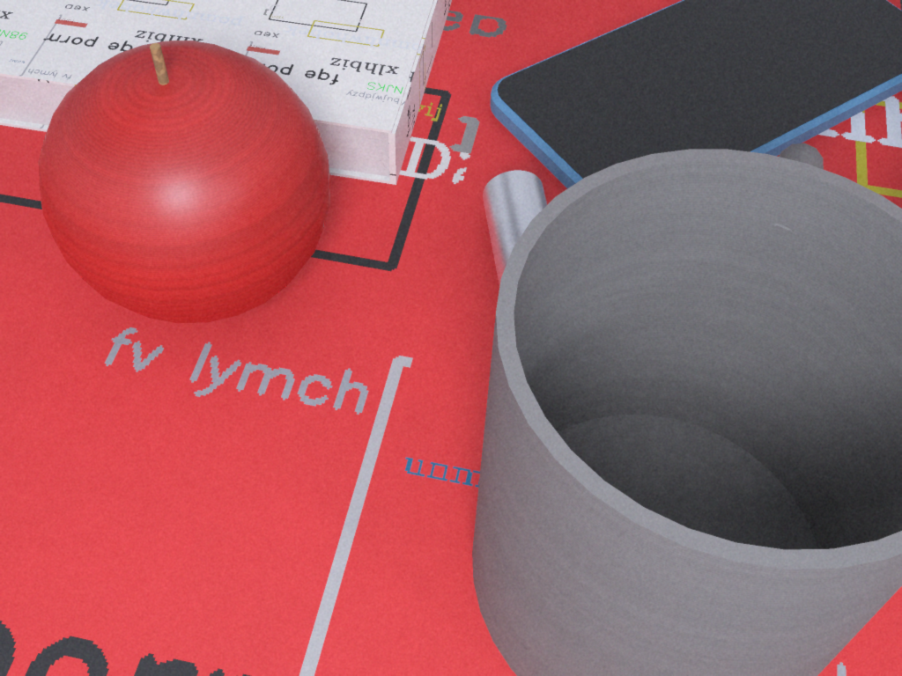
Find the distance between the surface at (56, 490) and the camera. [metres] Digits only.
0.259
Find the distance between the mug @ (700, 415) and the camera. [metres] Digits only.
0.266
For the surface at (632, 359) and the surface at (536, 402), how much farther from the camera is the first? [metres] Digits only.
0.087
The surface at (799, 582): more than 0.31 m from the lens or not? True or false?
false
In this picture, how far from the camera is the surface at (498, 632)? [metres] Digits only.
0.231
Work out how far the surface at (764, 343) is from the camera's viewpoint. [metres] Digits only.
0.236
